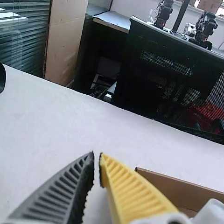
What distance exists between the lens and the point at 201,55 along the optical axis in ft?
2.274

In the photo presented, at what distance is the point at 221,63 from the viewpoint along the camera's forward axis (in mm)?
685

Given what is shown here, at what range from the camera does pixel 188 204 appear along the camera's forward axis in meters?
0.350

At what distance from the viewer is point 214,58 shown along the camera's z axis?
0.684 meters
